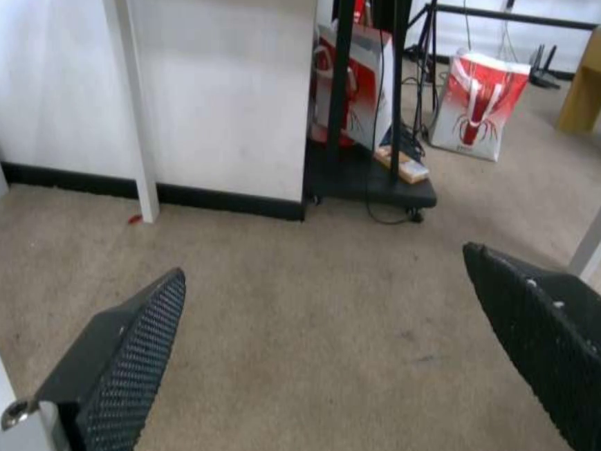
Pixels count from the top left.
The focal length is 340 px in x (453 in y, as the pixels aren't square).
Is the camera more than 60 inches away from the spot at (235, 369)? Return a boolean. false
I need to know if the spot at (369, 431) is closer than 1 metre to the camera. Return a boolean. true
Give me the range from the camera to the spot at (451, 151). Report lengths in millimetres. Estimated at 1495 millimetres.
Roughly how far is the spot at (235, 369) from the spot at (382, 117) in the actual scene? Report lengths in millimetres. Best guess: 720 millimetres.
